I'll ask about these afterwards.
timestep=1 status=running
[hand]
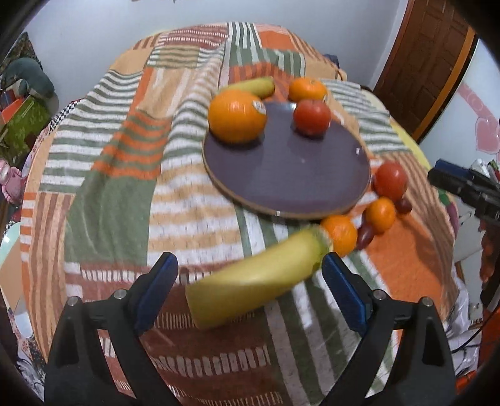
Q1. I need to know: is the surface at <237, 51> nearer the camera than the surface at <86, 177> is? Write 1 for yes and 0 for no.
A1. 0

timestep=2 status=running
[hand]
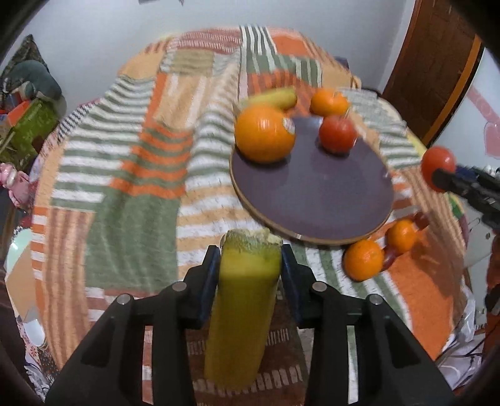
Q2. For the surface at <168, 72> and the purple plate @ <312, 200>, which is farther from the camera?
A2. The surface at <168, 72>

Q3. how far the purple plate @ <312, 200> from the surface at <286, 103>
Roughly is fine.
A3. 0.17 metres

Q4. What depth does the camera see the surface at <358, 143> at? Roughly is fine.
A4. 0.23 metres

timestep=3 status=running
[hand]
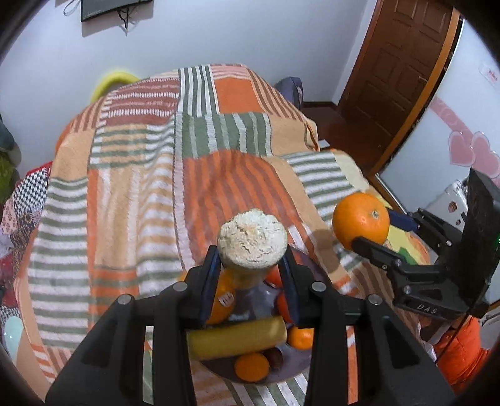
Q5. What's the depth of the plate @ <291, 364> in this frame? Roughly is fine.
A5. 0.16 metres

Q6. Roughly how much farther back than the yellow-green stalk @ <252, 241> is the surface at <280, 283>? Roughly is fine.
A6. 0.11 metres

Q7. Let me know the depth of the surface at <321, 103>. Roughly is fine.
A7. 1.84 metres

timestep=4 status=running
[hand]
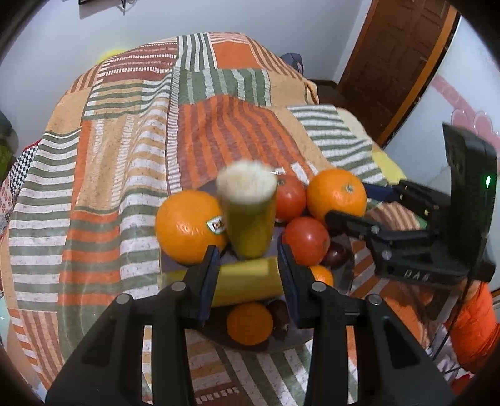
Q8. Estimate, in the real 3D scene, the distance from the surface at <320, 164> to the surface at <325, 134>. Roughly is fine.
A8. 0.08 metres

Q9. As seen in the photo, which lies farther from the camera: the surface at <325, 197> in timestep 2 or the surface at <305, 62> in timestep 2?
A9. The surface at <305, 62> in timestep 2

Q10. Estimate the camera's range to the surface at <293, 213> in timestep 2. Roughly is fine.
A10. 0.17 metres

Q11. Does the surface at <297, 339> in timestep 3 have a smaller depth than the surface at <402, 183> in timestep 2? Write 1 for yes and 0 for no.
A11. 1

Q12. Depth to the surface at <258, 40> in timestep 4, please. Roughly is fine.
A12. 1.04 metres

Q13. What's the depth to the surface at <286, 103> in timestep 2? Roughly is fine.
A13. 0.26 metres

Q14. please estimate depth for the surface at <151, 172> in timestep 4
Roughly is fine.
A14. 0.20 metres

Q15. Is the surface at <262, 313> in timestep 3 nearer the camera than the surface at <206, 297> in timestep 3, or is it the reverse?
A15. The surface at <206, 297> in timestep 3

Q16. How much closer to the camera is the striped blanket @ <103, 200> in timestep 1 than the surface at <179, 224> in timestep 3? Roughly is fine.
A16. 0.11 metres

